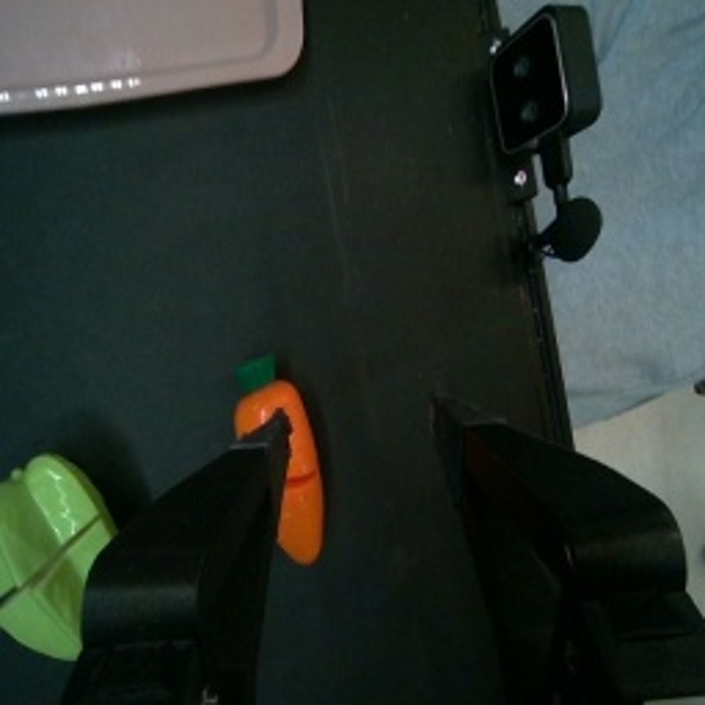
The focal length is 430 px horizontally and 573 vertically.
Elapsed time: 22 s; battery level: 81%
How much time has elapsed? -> The elapsed time is 22 s.
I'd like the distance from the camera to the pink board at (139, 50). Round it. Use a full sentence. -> From the lens, the pink board at (139, 50) is about 20cm away.
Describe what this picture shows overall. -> A dark tabletop is seen from above, with two black gripper fingers reaching in from the bottom edge. A toy carrot lies by the left finger, a shiny green toy with a split across it sits at the lower left, and part of a pale pinkish tray shows at the top left. A small black device that looks like a camera is mounted at the table's right edge, with light blue material beyond it.
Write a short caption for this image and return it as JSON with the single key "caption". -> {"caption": "A black gripper over a dark table with a toy carrot and a green toy"}
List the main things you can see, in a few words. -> Toy carrot, green toy, pinkish tray, black gripper fingers, black camera-like device, dark table
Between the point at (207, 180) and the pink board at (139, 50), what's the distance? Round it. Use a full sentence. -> As the crow flies, the point at (207, 180) to the pink board at (139, 50) is 5cm.
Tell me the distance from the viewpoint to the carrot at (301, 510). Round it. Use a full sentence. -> The carrot at (301, 510) has a depth from the camera of 21cm.
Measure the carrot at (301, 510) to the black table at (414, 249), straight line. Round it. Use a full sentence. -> A straight line from the carrot at (301, 510) to the black table at (414, 249) would be 12cm long.
